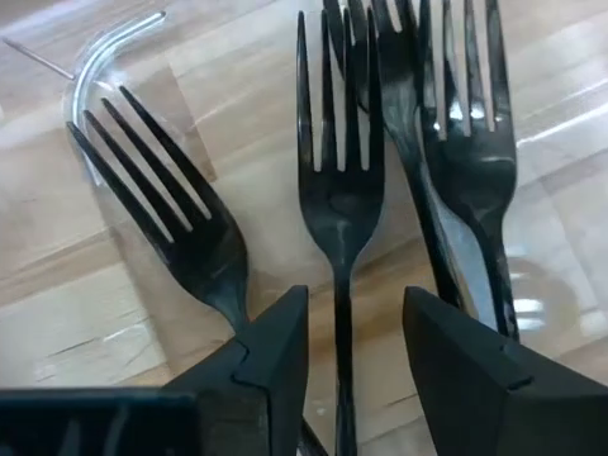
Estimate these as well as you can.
1. Relative move from jaws to the dark metal fork at pixel (470, 158), in millimetres? Just the number. Positive means left and down and forward.
-31, -36, 17
